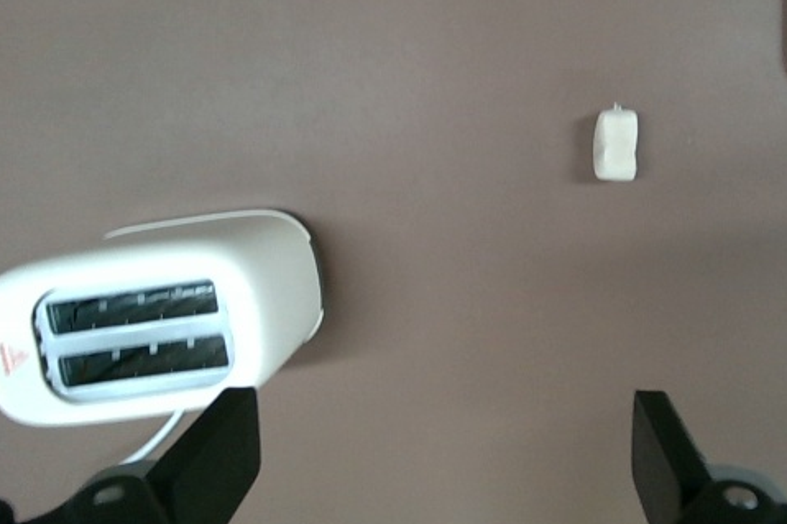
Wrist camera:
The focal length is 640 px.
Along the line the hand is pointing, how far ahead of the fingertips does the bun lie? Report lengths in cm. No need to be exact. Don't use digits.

Forty-one centimetres

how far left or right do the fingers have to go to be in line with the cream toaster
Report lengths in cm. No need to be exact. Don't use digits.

Twenty-seven centimetres left

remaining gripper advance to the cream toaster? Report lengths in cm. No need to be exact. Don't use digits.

Thirty-three centimetres

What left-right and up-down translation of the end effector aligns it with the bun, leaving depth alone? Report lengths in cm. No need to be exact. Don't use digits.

Thirteen centimetres right and seven centimetres up

